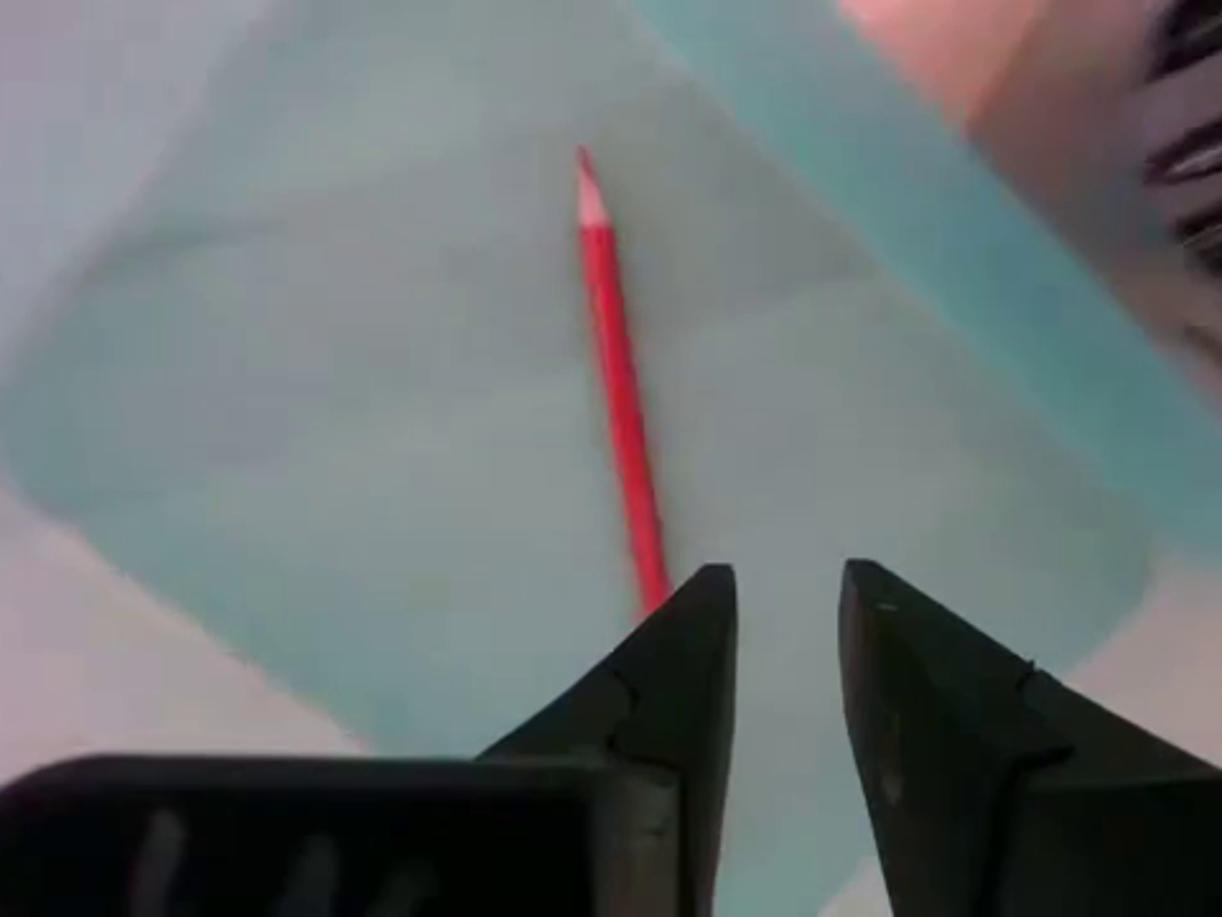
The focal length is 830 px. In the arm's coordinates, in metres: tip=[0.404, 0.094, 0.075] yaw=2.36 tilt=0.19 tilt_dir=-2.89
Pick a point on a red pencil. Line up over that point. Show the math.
Red pencil: pixel (602, 268)
Spot straight below the gripper: (710, 481)
Gap right in the picture ≈ -0.024 m
Gap up in the picture ≈ 0.048 m
Picture right, in the arm's axes = (cos(yaw), sin(yaw)) = (cos(2.36), sin(2.36)) = (-0.710, 0.704)
Picture up, in the arm's axes = (-sin(yaw), cos(yaw)) = (-0.704, -0.710)
Move = gap right × picture right + gap up × picture up = -0.024 × (-0.710, 0.704) + 0.048 × (-0.704, -0.710) = (-0.017, -0.051) m
Target = tip + move = (0.404, 0.094) + (-0.017, -0.051) = (0.387, 0.043) m
Distance to move = √((-0.017)² + (-0.051)²) = 0.054 m
Lined up before moving (within 0.02 m)? 0.054 ≥ 0.02, so no
